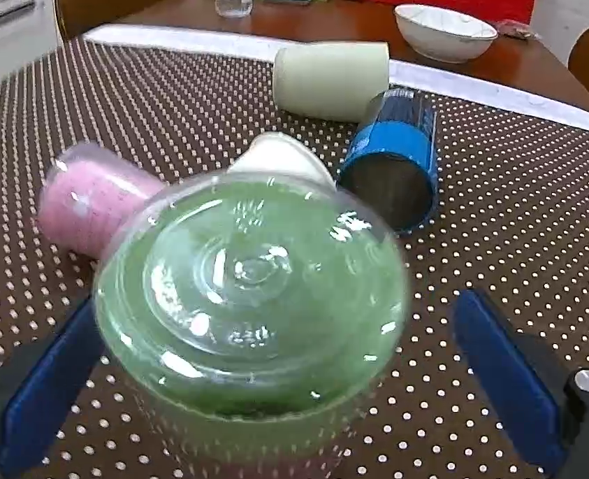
Tell me the distance between the camera and the spot at pixel <572, 8>. Answer: 887mm
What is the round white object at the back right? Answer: A bowl
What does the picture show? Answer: A gripper with blue fingers is open around a green-topped, cup-like container on a brown, white-dotted tablecloth, with several other cups lying behind it and a white bowl in the background.
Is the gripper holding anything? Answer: It doesn't appear to be gripping anything, though a green-topped container is between its open fingers.
